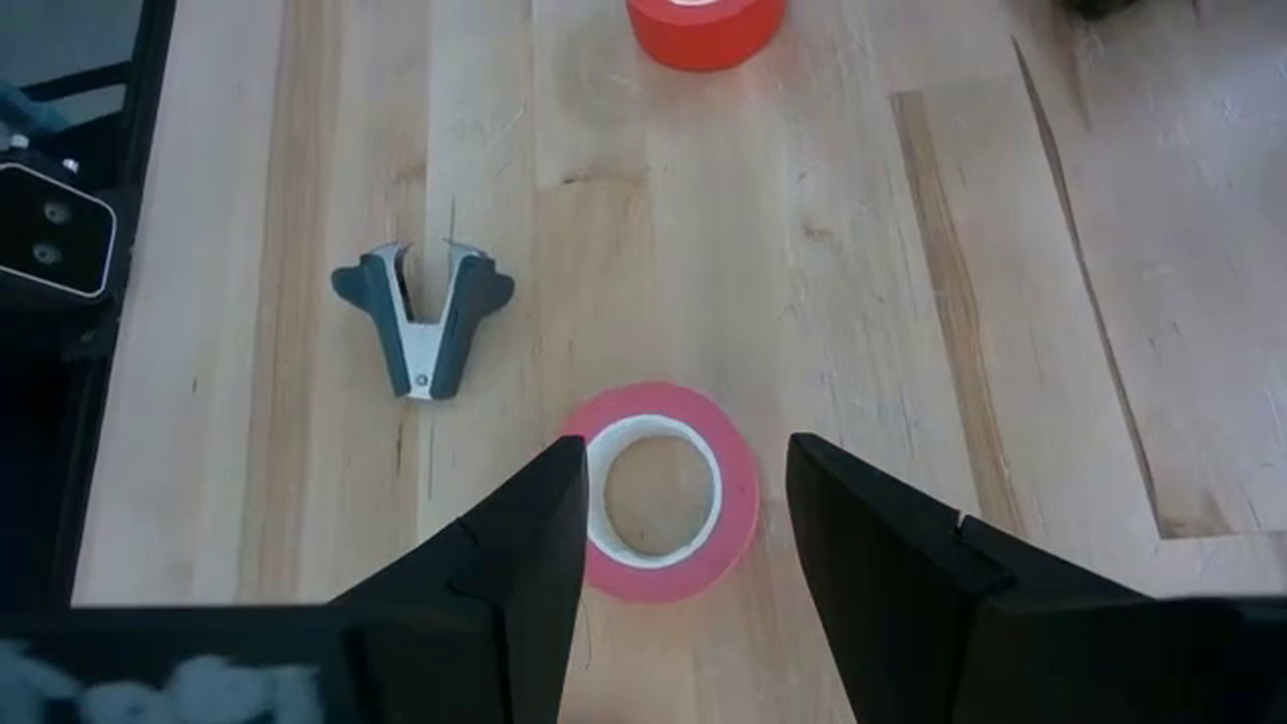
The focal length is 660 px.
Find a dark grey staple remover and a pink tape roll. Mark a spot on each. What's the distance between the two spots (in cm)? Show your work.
Dark grey staple remover: pixel (427, 344), depth ≈ 22.2 cm
Pink tape roll: pixel (640, 411), depth ≈ 19.2 cm
Gap in the image plane ≈ 7.5 cm
Depth gap = 22.2 − 19.2 = 3.0 cm
Straight-line distance = √(gap in the image plane² + depth gap²) = √(7.5² + 3.0²) = 8.1 cm
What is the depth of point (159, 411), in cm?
25.7
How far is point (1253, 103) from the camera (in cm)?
20.3
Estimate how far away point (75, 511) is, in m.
0.251
